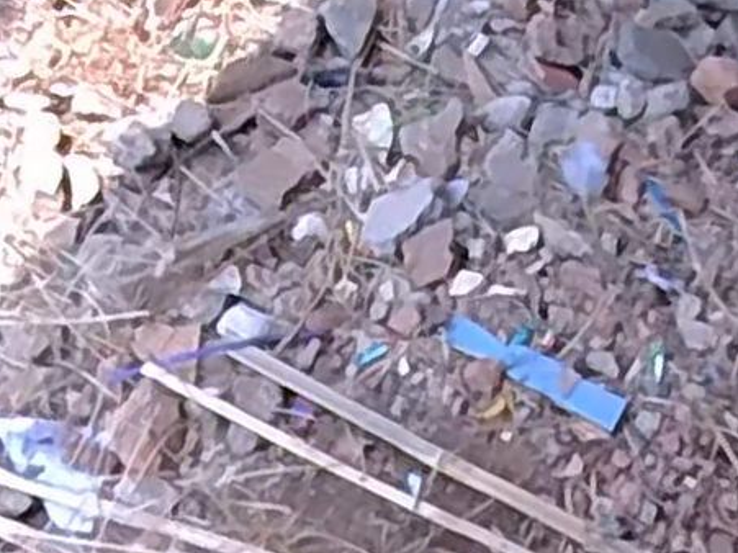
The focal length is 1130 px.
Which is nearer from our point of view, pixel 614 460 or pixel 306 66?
pixel 614 460

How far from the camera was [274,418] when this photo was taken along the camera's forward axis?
1067 millimetres

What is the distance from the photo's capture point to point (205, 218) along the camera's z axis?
1206 mm

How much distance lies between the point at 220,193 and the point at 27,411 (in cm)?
31.4

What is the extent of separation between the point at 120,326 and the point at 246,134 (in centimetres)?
29.7

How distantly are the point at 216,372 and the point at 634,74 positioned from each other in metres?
0.609

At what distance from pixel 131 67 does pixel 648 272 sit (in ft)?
2.115

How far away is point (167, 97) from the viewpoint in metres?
1.313

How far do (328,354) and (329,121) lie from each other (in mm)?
305

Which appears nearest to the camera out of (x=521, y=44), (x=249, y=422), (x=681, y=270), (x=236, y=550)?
(x=236, y=550)

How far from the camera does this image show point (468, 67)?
1.353 meters

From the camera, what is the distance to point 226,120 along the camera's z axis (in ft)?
4.273

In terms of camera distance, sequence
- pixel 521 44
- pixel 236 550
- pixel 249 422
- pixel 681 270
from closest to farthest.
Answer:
pixel 236 550 < pixel 249 422 < pixel 681 270 < pixel 521 44

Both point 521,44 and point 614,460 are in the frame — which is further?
point 521,44

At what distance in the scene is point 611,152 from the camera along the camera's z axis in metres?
1.243

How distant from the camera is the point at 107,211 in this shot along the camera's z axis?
1.209 meters

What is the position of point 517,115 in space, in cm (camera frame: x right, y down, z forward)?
(17.2, -18.6, 128.8)

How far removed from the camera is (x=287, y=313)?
44.61 inches

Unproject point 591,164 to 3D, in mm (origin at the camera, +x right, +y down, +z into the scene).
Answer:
(244, -123, 1223)

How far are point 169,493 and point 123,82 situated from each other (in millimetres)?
528

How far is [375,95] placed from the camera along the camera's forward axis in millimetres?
1328

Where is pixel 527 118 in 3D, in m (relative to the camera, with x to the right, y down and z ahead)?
(0.183, -0.182, 1.283)

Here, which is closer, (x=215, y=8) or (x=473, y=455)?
(x=473, y=455)
